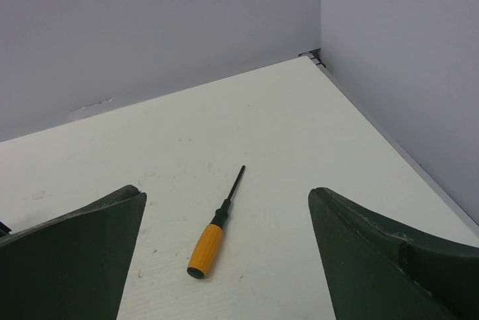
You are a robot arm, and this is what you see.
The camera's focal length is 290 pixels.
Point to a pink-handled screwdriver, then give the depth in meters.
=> No pink-handled screwdriver visible
